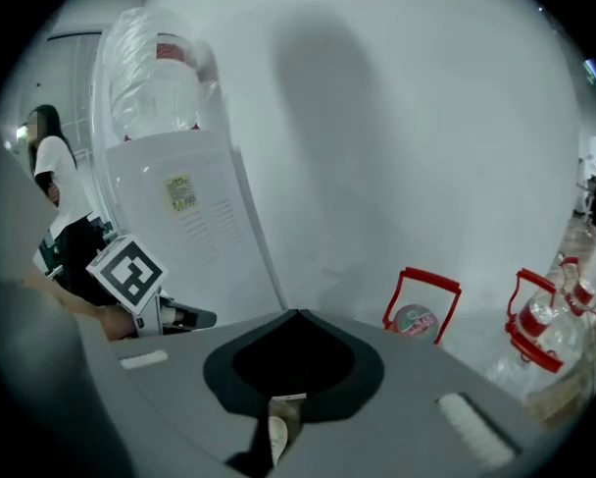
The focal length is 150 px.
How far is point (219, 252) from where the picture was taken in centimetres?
33.0

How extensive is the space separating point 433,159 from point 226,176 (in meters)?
0.43

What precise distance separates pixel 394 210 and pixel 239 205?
361 millimetres

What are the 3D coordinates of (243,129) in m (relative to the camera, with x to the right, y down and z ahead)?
(-0.137, -0.272, 0.310)

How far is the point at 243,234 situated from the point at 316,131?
0.30m

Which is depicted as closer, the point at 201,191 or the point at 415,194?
the point at 415,194

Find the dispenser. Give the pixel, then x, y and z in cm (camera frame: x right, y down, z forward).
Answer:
(201, 227), at (-20.4, -2.5, 28.5)

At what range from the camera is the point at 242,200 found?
373 millimetres

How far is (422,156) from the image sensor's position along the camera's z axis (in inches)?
7.64

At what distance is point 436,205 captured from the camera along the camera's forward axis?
0.715ft

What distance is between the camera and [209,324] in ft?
0.63

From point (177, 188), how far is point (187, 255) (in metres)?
0.13

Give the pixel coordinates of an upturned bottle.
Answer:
(157,79)

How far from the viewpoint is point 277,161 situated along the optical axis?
1.049 feet

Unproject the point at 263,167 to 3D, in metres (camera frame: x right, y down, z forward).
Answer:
(-0.087, -0.176, 0.342)

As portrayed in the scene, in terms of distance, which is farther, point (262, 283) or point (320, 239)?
point (262, 283)

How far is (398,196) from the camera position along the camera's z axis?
248mm

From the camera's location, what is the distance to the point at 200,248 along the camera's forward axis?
28.8 centimetres

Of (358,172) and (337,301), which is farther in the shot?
(337,301)
